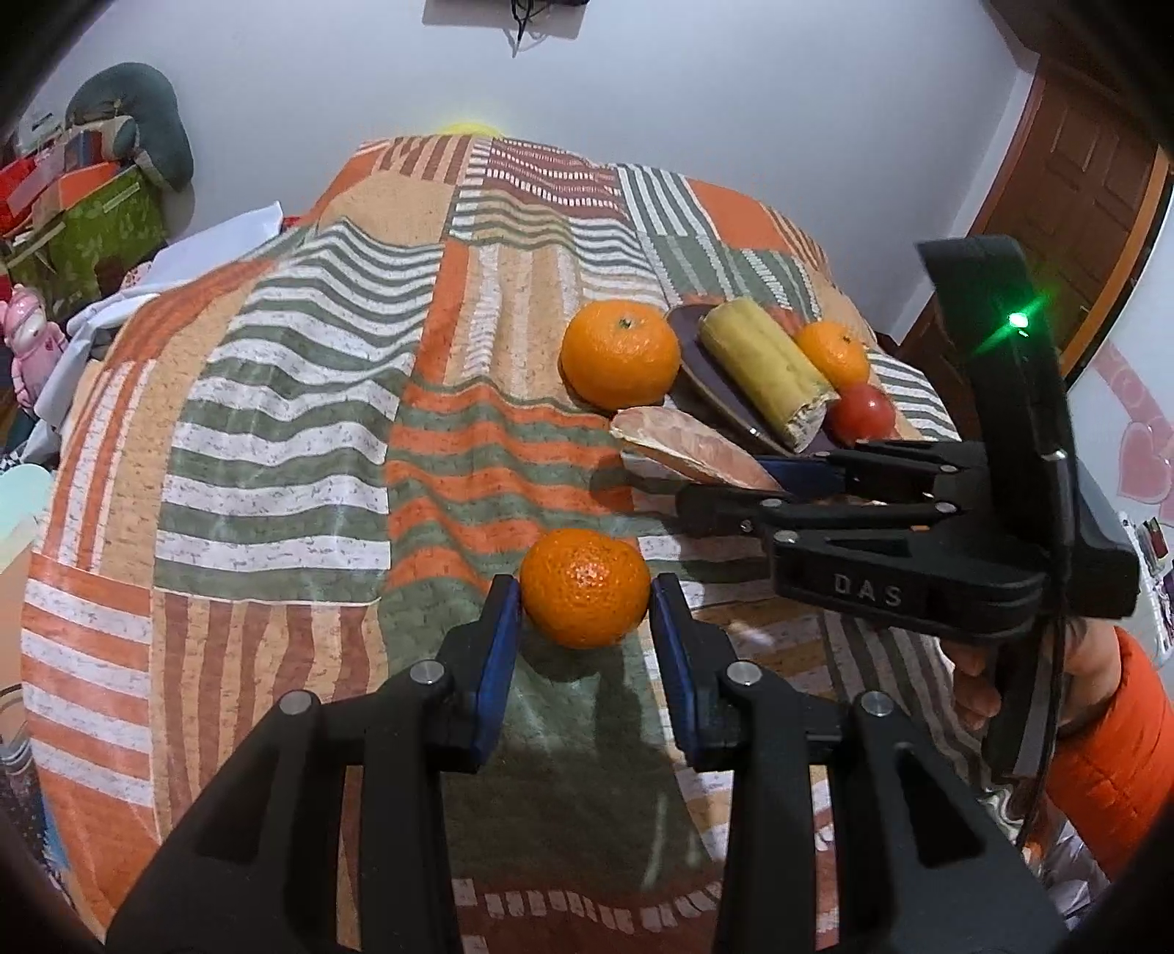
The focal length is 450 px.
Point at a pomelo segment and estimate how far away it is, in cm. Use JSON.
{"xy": [686, 450], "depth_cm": 17.2}
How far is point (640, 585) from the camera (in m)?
0.112
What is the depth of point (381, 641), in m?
0.132
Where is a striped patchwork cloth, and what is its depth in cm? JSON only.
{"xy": [293, 410], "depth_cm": 17.0}
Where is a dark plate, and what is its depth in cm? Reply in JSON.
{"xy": [694, 344], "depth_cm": 28.4}
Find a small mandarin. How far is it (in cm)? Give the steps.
Position in the image: (585, 587)
Edges: (521, 589), (650, 589)
Span in pixels = 650 - 521 = 129 px
Physical span ≈ 3.3 cm
Distance from the camera = focal length * physical span / span in pixels = 450 * 3.3 / 129 = 11.5 cm
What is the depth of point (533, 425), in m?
0.213
